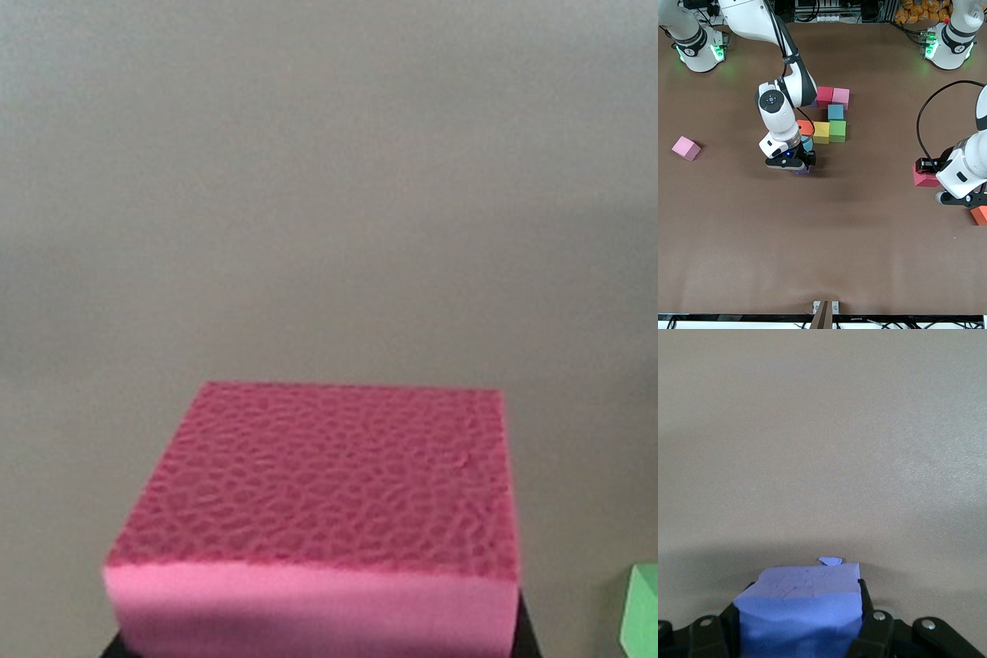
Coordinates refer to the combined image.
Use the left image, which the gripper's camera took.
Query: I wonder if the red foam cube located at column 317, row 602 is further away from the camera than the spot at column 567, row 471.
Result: nope
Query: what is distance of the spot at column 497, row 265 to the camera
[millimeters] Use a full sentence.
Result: The spot at column 497, row 265 is at a depth of 455 mm.
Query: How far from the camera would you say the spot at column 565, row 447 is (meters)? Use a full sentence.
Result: The distance from the camera to the spot at column 565, row 447 is 0.494 m.
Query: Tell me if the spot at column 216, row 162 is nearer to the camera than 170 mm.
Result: nope
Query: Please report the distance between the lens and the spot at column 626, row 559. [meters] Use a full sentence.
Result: The spot at column 626, row 559 lies at roughly 0.523 m from the camera.
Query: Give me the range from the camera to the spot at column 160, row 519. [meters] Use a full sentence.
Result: Along the camera's viewing axis, the spot at column 160, row 519 is 0.128 m out.
